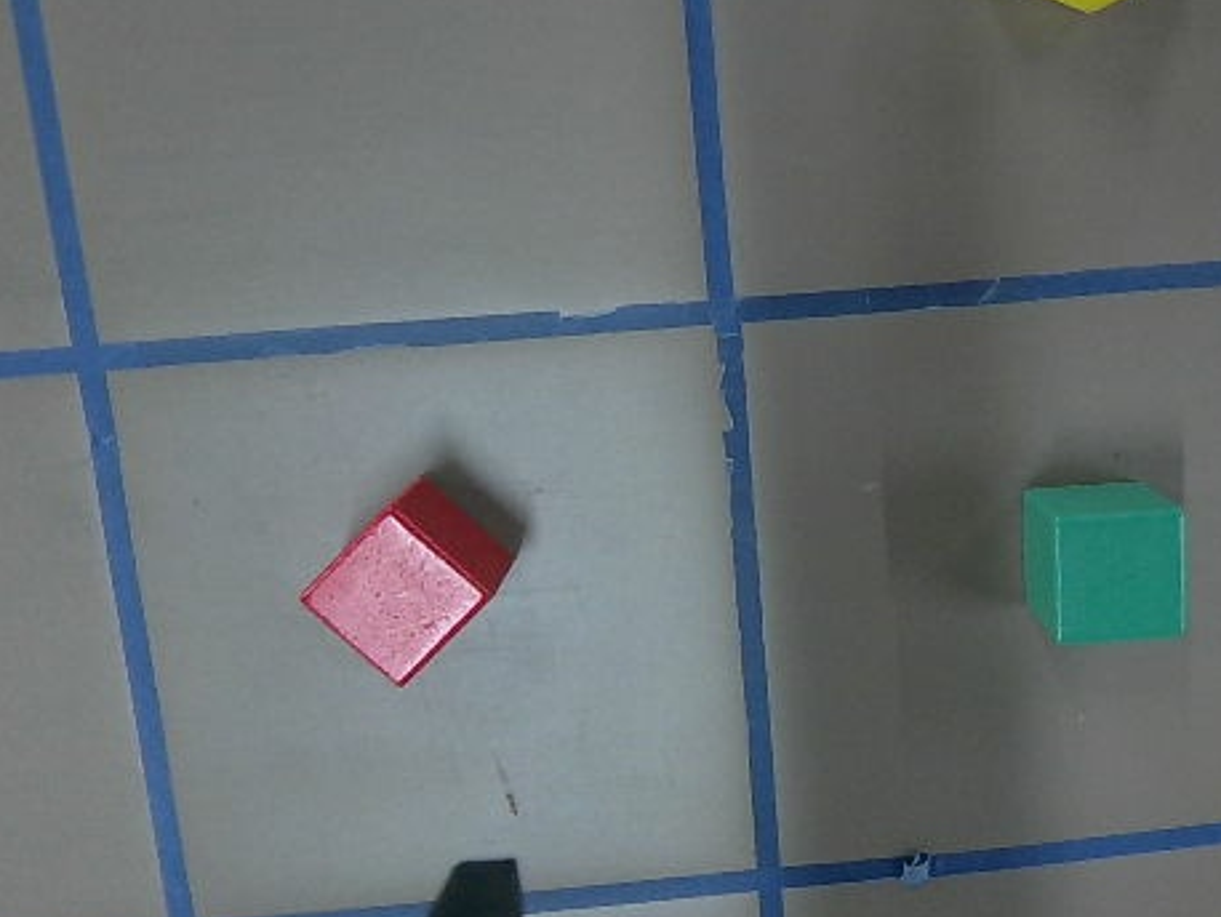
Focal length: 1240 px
Verify: width of the red block at (422, 566) > 2.6 cm?
(A) No (B) Yes
Answer: B
From this vantage point, how far off is the red block at (422, 566)?
(A) 184.1 cm (B) 43.6 cm (C) 89.5 cm
Answer: B
